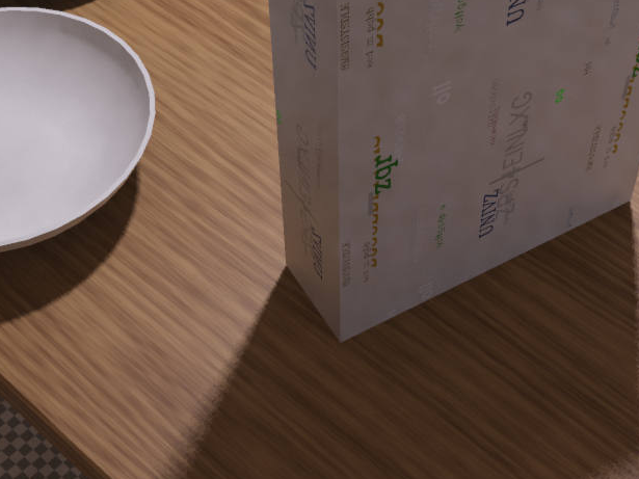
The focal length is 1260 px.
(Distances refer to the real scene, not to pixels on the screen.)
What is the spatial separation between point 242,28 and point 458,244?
0.818 ft

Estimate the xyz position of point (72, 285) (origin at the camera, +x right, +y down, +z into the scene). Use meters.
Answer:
(-0.138, 0.025, 0.701)

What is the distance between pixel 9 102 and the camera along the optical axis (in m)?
0.78

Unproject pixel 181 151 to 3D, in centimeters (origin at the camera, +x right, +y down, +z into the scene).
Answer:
(-8.4, -5.4, 76.1)

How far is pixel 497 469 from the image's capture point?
0.63m

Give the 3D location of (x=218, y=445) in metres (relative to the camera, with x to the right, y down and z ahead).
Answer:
(-0.051, 0.104, 0.637)

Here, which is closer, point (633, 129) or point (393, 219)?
point (393, 219)

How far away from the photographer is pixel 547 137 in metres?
0.63

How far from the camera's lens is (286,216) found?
66.7 centimetres

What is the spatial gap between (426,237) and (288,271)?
0.10 m

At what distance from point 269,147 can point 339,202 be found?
190 millimetres

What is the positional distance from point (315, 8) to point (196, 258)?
0.781 feet

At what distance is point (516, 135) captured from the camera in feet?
2.03

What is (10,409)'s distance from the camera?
142.1cm

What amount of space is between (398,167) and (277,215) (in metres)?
0.16

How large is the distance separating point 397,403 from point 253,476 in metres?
0.08

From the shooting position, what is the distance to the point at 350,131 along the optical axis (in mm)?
547

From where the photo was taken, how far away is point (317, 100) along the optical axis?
0.55 meters

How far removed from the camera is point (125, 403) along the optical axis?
65.3 cm
